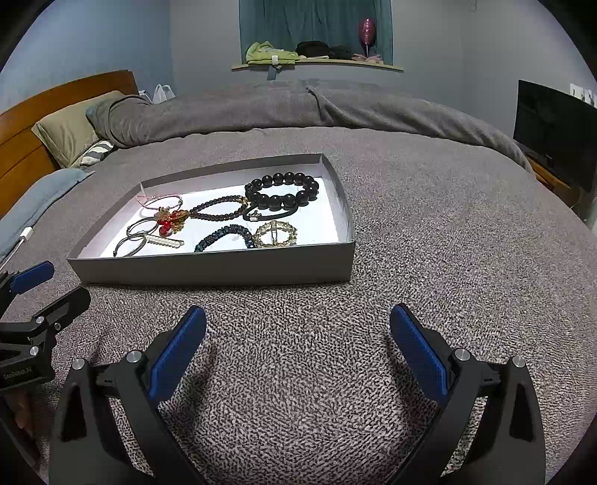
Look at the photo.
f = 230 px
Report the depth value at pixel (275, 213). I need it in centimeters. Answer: About 24.1 cm
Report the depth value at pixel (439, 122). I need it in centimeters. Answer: About 51.4 cm
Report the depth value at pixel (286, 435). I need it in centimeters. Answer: About 8.1 cm
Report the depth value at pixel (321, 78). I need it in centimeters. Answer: About 170.8 cm
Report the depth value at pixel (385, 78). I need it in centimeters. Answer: About 161.5 cm
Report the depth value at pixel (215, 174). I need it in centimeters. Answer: About 30.0 cm
